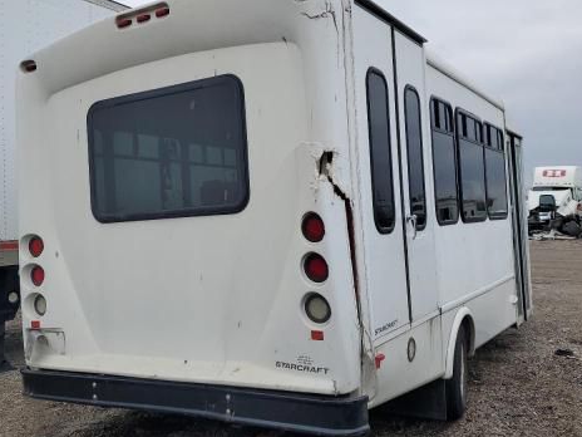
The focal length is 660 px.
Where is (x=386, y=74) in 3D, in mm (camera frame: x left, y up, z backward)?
(-562, 843, -3880)

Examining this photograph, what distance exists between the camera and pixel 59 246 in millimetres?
4256

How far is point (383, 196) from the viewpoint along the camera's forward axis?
3.70m

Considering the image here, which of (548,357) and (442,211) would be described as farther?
(548,357)

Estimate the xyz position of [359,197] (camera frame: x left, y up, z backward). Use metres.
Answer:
(-0.35, 0.11, -3.36)

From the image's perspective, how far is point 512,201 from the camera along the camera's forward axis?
739 cm

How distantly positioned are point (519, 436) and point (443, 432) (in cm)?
52

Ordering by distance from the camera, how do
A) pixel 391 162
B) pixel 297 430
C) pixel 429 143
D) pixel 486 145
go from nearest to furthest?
pixel 297 430
pixel 391 162
pixel 429 143
pixel 486 145

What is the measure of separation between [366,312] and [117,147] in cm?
187

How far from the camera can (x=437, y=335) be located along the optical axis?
4411 millimetres

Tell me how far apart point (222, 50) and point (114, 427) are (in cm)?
292

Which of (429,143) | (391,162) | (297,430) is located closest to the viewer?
(297,430)

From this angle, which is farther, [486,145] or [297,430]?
[486,145]

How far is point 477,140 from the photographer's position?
595 cm

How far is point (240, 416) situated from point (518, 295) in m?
5.00

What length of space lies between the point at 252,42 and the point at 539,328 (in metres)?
6.69

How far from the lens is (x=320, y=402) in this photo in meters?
3.19

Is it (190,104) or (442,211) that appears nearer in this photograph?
(190,104)

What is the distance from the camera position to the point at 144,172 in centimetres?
391

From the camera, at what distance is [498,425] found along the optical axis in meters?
4.84

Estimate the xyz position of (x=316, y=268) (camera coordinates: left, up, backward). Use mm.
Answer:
(-127, -245, -3269)

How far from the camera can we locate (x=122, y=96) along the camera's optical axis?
400 centimetres

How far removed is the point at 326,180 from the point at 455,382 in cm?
232
